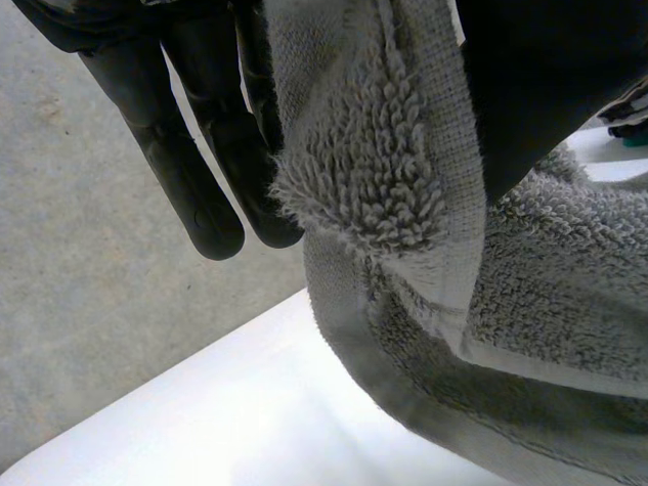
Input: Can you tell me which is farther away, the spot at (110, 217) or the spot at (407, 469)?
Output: The farther one is the spot at (110, 217).
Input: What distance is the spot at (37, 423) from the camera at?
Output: I'd estimate 57.3 cm.
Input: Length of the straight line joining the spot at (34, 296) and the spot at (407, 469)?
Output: Looks like 55.1 cm.
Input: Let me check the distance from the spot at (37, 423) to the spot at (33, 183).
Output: Close to 34.3 cm.
